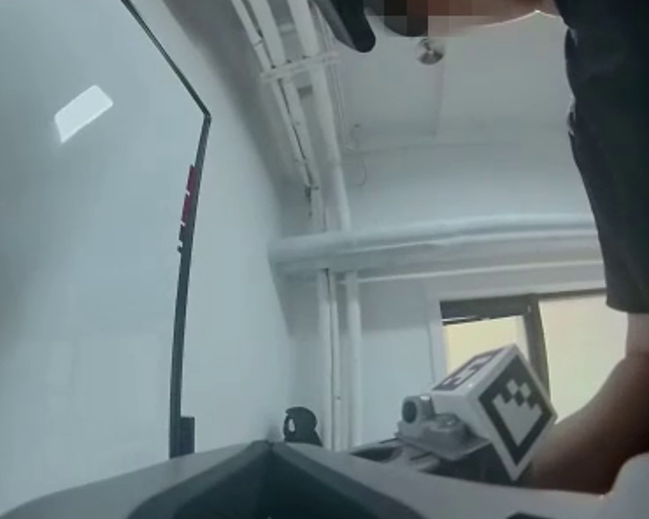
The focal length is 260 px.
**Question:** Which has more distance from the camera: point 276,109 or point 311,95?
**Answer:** point 276,109

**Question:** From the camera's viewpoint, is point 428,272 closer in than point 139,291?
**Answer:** no

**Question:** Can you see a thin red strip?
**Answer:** yes

